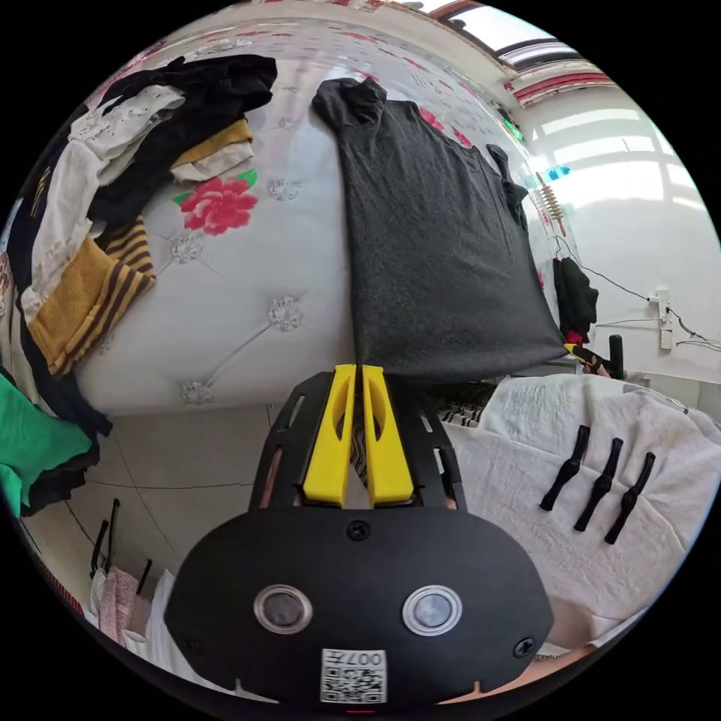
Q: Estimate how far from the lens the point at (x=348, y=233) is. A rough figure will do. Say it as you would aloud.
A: twenty-one centimetres
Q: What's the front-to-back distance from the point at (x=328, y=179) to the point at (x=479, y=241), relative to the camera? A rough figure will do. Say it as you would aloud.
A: twelve centimetres
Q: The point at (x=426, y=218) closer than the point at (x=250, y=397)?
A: no
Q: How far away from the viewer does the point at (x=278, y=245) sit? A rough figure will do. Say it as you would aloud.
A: eighteen centimetres
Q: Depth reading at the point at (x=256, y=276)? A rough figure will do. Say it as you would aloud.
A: seventeen centimetres
